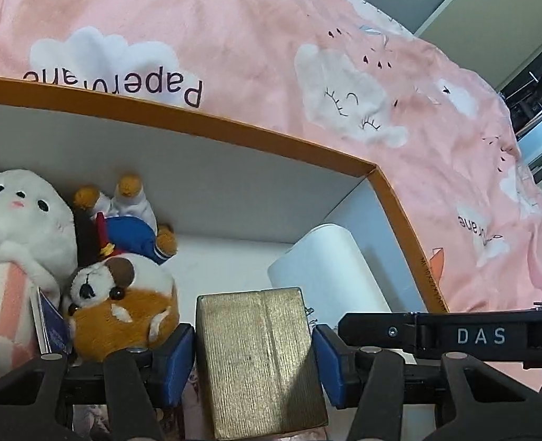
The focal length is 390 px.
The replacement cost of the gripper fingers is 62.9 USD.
I want to know how far the point at (513, 408) is from the camera. Answer in m. Leave out the unit.
=> 0.062
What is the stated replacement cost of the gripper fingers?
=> 62.9 USD
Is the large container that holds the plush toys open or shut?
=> The large container is open at the top.
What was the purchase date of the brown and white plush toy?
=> The purchase date of the plush toy cannot be determined from the photo.
Where along the depth axis is the small gold box near (261, 357), counting from the camera (m)? Leave out the unit.
=> 0.126
Tell me the distance between the small gold box near (261, 357) and the point at (512, 67). Answer in m. Leave out the unit.
=> 2.599
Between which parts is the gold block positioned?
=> Between the gripper's fingers
Checking: how far is the pink cloud-print duvet near (203, 4) from my camera right now (m)? Leave out the unit.
=> 0.339
